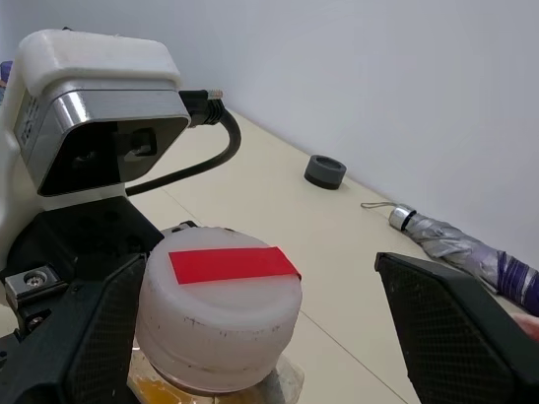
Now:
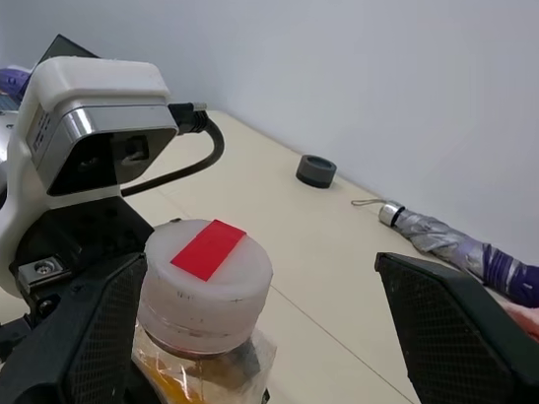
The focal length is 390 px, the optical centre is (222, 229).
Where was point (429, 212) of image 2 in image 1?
[441, 217]
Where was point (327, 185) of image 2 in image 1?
[336, 187]
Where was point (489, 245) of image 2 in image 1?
[504, 253]
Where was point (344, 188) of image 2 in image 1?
[353, 190]
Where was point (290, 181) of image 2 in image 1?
[298, 182]
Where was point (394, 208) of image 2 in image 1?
[405, 212]
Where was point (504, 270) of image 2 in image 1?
[519, 279]
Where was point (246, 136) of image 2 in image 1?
[254, 134]
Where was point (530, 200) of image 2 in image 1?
out of view
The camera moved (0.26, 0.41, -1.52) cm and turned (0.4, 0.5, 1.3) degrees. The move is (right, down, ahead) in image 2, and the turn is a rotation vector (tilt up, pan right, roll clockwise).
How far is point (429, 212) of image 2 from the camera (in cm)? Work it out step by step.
In image 1: (441, 217)
Lens distortion: small
Corrected for the turn = (441, 217) rotated by (-0.4, -0.5, -1.3) degrees = (436, 215)
Parallax in x = 436 - 429 = 7 px, too small to triangulate
Depth by eye ≈ 62.3 cm
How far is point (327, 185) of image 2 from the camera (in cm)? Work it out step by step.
In image 1: (336, 187)
Lens distortion: small
Corrected for the turn = (336, 187) rotated by (-0.4, -0.5, -1.3) degrees = (331, 187)
Parallax in x = 331 - 327 = 4 px, too small to triangulate
Depth by eye ≈ 65.9 cm
